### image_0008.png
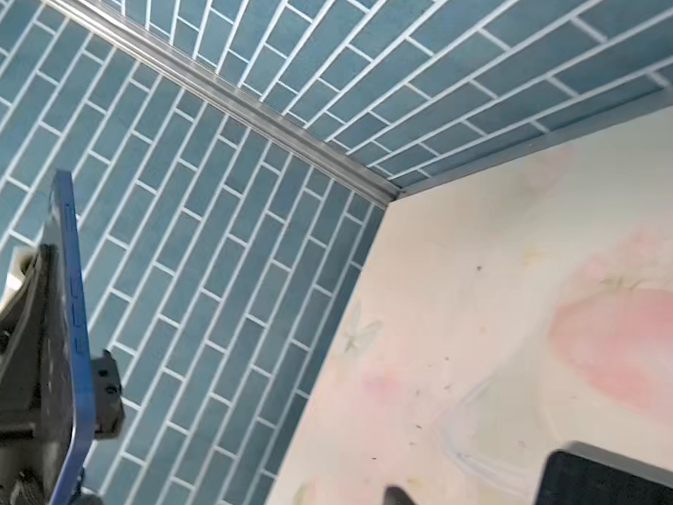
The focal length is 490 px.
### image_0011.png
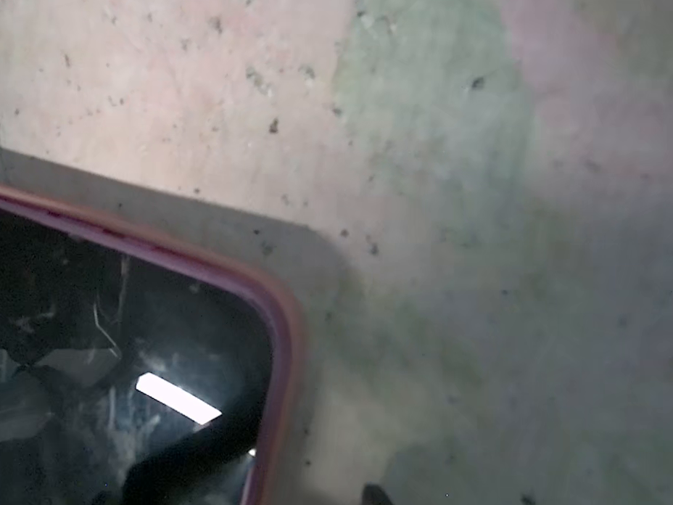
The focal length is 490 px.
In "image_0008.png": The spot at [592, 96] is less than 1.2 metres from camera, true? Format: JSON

{"estimate": true}

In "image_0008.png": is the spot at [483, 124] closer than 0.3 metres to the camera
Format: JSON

{"estimate": false}

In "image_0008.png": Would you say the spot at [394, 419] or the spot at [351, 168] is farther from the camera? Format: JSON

{"estimate": "spot at [351, 168]"}

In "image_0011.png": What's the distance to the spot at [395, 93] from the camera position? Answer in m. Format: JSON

{"estimate_m": 0.094}

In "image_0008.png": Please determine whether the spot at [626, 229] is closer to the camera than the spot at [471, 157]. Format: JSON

{"estimate": true}

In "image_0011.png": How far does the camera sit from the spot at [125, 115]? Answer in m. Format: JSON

{"estimate_m": 0.100}

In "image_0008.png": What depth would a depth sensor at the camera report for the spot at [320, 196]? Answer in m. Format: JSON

{"estimate_m": 0.832}

